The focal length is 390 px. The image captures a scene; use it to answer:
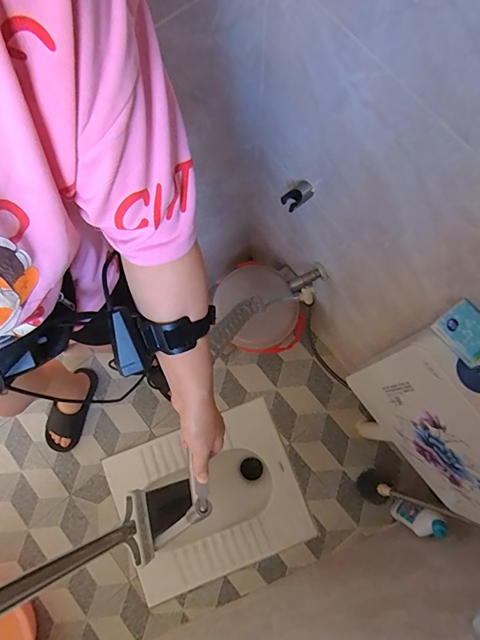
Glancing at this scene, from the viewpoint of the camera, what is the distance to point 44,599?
1.025 m

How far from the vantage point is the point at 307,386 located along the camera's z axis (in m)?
1.146

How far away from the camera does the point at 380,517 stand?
1.057 metres

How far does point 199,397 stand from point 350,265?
0.428 metres

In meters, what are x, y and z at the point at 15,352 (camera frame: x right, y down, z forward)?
(-0.246, 0.036, 0.425)

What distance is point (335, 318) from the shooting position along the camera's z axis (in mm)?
978

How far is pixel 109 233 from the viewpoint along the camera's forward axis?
351mm

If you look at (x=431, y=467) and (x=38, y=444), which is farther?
(x=38, y=444)

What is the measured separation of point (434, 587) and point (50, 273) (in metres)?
0.882

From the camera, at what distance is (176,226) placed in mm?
341

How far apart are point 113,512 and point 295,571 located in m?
0.521

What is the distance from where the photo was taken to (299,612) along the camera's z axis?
85.8 cm

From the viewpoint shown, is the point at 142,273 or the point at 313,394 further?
the point at 313,394

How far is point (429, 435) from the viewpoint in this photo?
0.654 metres

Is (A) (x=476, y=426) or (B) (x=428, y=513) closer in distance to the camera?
(A) (x=476, y=426)

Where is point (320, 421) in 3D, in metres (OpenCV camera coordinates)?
(0.232, 0.293, 1.123)

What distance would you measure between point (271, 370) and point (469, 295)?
0.698 m

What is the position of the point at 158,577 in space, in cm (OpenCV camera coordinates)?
(-22.1, 69.7, 103.4)

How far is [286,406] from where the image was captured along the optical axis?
113.4 cm

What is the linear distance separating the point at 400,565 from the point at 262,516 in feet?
1.182

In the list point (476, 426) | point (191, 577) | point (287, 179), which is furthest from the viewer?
point (191, 577)

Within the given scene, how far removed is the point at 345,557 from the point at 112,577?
0.627 metres

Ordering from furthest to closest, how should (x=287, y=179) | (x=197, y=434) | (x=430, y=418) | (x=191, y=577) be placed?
1. (x=191, y=577)
2. (x=287, y=179)
3. (x=430, y=418)
4. (x=197, y=434)
